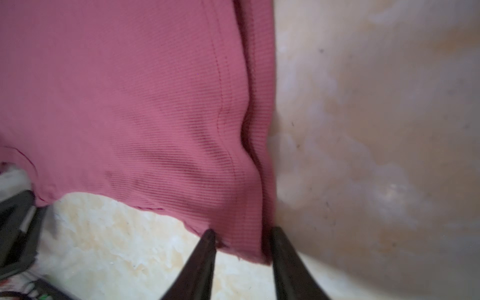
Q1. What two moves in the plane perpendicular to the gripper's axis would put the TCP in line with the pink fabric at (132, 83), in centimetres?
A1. The gripper should go 6.7 centimetres left and 7.3 centimetres up.

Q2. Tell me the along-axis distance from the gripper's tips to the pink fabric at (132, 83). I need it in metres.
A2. Looks like 0.049 metres.

